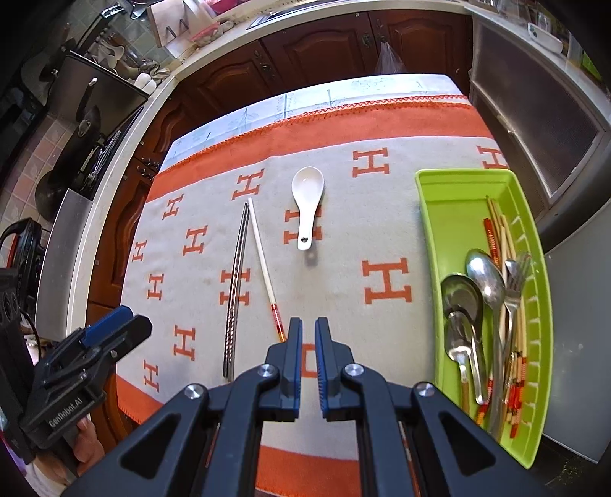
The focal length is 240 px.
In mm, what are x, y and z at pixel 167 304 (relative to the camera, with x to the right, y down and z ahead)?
(-212, 63, 308)

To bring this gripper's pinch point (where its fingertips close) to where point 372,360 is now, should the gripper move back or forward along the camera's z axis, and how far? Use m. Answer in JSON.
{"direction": "forward", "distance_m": 0.071}

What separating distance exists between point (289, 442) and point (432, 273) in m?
0.22

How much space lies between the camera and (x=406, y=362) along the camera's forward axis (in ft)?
0.62

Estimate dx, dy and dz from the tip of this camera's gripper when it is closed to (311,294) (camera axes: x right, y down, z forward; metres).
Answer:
(0.004, -0.004, 0.111)

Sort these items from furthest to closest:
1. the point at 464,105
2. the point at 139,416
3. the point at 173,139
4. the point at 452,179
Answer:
the point at 173,139 → the point at 139,416 → the point at 464,105 → the point at 452,179

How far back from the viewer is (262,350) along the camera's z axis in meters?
0.24

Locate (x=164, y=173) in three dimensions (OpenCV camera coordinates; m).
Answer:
(-0.323, -0.204, 0.434)

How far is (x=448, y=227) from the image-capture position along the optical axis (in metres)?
0.21

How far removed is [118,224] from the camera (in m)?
0.44

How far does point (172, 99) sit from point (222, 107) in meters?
0.23

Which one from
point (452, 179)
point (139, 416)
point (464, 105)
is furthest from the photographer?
point (139, 416)

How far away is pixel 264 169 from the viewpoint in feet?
1.04

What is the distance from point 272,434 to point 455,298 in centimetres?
23.0

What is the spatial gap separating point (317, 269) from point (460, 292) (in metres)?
0.14

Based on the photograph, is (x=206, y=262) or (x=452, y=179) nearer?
(x=452, y=179)

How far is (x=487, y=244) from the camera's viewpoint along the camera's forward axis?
188 mm

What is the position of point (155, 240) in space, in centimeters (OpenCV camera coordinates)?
(-27.9, -4.3, 36.7)

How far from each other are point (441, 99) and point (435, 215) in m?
0.23

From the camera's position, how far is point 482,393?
0.14 m

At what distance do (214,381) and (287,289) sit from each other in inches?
5.89

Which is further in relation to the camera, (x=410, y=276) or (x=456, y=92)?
(x=456, y=92)

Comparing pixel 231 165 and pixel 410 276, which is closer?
pixel 410 276

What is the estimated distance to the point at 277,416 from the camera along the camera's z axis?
0.224ft

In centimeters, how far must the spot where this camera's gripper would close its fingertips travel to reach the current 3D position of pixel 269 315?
12.8

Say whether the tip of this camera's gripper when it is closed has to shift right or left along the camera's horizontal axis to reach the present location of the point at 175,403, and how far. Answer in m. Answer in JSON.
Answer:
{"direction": "left", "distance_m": 0.045}

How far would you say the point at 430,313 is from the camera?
19.5cm
